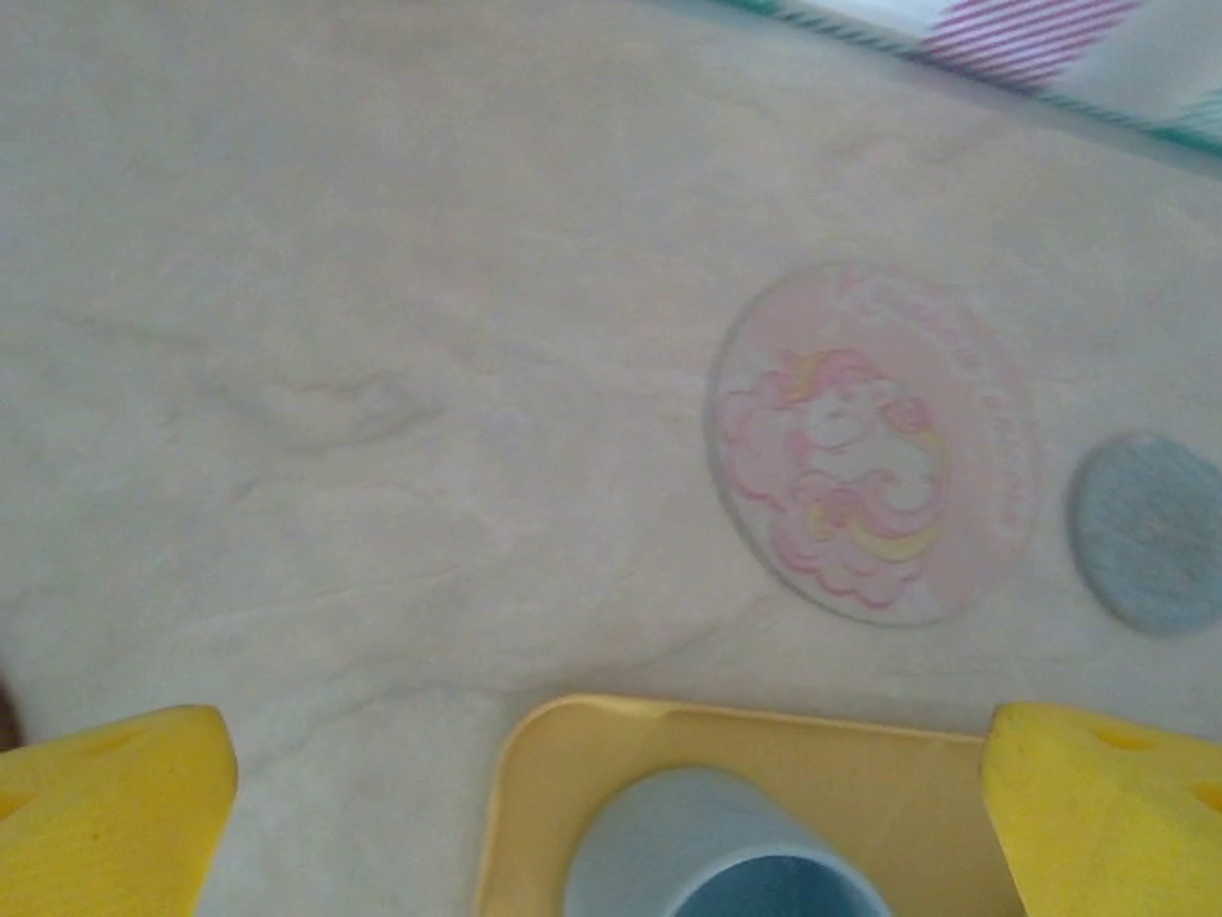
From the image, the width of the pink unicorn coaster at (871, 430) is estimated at 18 cm.
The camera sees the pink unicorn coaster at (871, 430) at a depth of 37 cm.
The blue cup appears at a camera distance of 24 cm.
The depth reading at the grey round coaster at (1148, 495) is 39 cm.
